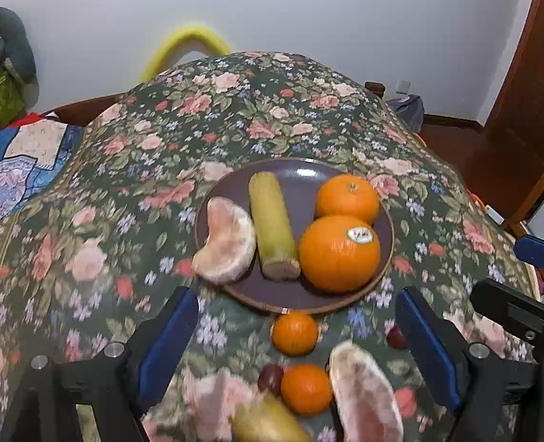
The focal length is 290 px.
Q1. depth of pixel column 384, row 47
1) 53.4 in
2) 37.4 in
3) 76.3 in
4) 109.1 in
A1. 1)

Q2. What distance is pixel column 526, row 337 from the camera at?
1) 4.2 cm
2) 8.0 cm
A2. 2)

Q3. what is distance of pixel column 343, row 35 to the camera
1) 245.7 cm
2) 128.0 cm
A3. 2)

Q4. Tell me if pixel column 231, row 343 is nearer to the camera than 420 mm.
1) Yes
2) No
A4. 1)

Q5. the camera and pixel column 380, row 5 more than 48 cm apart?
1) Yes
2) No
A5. 1)

